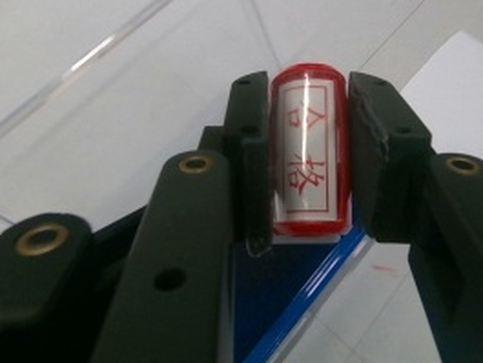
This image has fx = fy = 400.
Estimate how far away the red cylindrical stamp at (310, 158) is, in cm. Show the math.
Real size ≈ 4.7 cm
Edge pixels: (307, 64), (313, 237)
Apparent size = √((313 - 307)² + (237 - 64)²) = 173 px
Distance from the camera = focal length · real size / apparent size = 400 · 4.7 / 173 = 10.9 cm
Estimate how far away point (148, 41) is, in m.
0.257
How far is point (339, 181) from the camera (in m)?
0.104
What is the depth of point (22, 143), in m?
0.229
